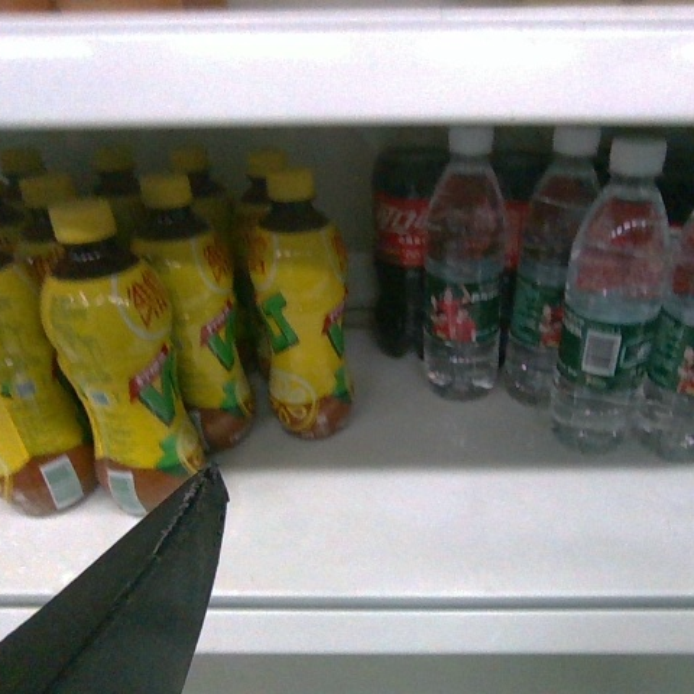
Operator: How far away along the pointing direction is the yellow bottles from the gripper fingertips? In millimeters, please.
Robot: 204
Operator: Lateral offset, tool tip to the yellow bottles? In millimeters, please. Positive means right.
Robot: -165
